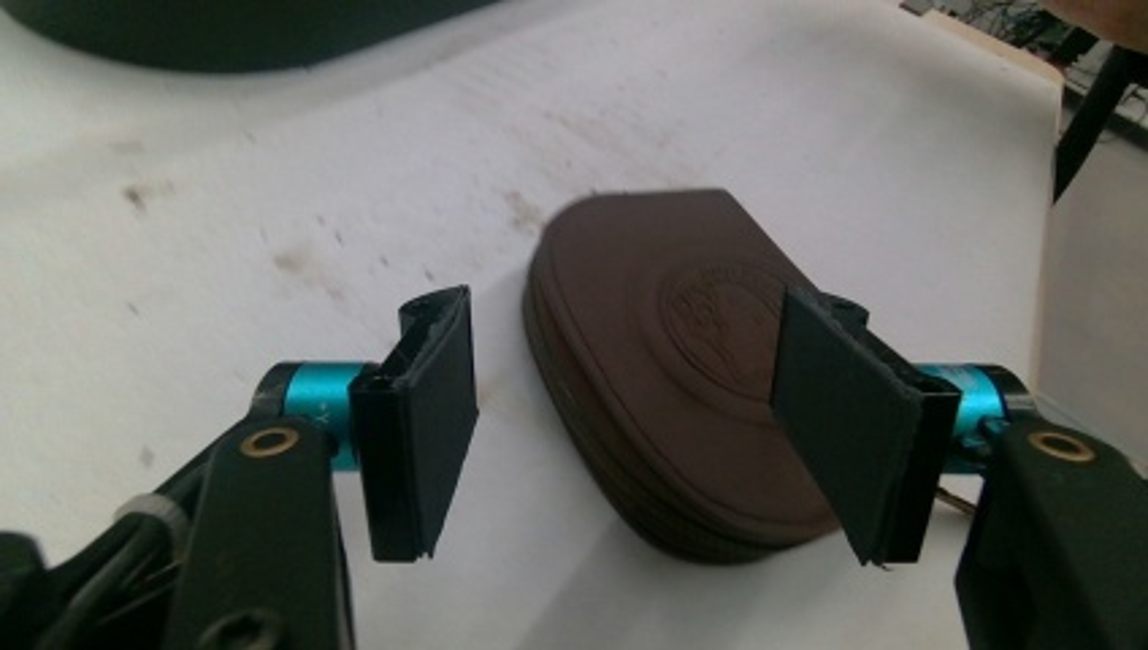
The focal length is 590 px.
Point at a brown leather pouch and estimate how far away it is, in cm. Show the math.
Position in the image: (659, 269)
Edge pixels: (657, 195), (694, 559)
Size in pixels = √((694 - 657)² + (559 - 195)²) = 366 px
True size ≈ 10.4 cm
Distance = focal length · true size / size in pixels = 590 · 10.4 / 366 = 16.8 cm
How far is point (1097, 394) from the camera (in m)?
1.233
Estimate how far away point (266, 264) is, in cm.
16.7
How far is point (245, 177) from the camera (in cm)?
18.7
